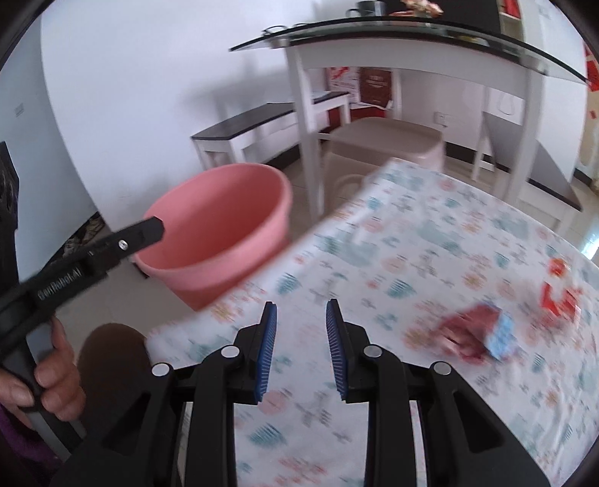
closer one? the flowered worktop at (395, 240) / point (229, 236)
The flowered worktop at (395, 240)

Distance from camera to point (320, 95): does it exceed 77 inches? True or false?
False

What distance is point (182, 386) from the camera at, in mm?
~60 millimeters

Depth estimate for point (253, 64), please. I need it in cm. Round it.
~97 centimeters

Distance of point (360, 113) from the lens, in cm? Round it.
~144 centimeters

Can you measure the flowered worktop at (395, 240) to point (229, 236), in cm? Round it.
~30 centimeters

